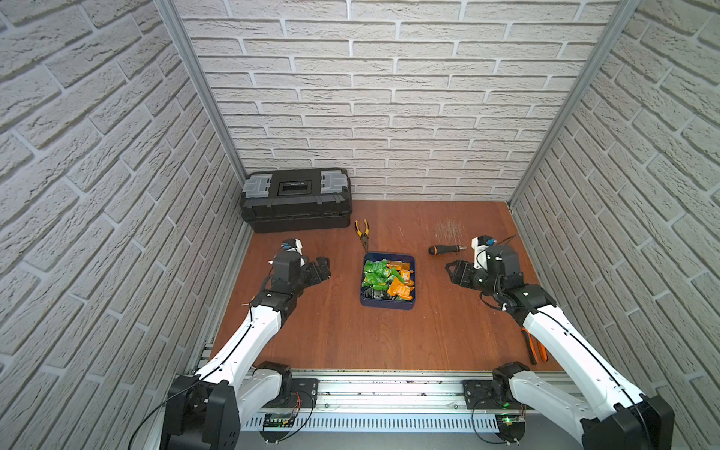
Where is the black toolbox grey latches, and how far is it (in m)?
(300, 200), 0.996 m
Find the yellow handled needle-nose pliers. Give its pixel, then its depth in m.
(364, 237), 1.092 m
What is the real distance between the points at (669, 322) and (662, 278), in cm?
9.8
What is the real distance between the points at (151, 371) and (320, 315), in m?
0.452
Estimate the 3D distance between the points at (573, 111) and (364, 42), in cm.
72.0
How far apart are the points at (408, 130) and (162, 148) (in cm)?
76.1
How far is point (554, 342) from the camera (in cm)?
49.3
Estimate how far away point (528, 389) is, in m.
0.594
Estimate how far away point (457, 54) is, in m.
0.808
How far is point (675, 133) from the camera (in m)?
0.593
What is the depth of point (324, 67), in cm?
83.5
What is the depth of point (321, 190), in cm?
101.7
